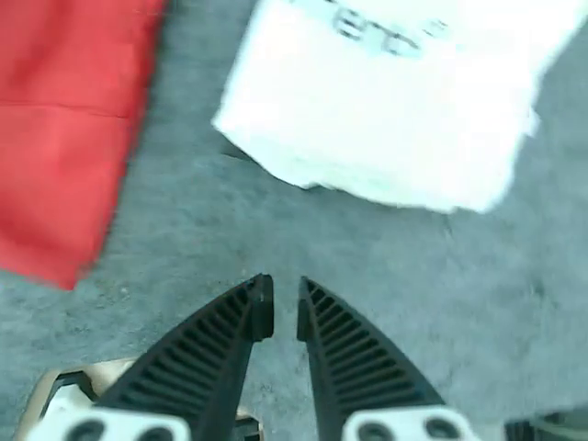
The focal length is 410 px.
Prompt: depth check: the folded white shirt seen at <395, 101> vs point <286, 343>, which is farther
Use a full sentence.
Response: Given the folded white shirt seen at <395, 101> and point <286, 343>, the farther one from the lens is point <286, 343>.

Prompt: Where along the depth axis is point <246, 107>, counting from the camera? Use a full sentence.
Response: The range from the camera to point <246, 107> is 190 millimeters.

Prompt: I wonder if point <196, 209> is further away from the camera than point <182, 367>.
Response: Yes.

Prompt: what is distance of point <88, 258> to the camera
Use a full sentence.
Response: Point <88, 258> lies at roughly 237 millimeters from the camera.

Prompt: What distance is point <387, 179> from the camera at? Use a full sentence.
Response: The camera sees point <387, 179> at a depth of 195 millimeters.

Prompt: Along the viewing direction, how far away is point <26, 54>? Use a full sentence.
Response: Point <26, 54> has a depth from the camera of 217 millimeters.

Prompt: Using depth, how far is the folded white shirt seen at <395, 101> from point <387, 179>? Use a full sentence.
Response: The distance from the folded white shirt seen at <395, 101> to point <387, 179> is 39 millimeters.

